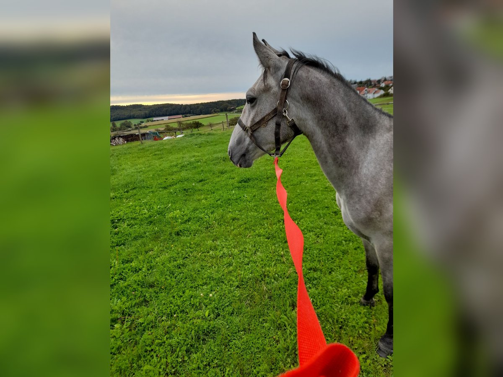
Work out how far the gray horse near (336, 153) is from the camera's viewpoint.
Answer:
191.9 cm.
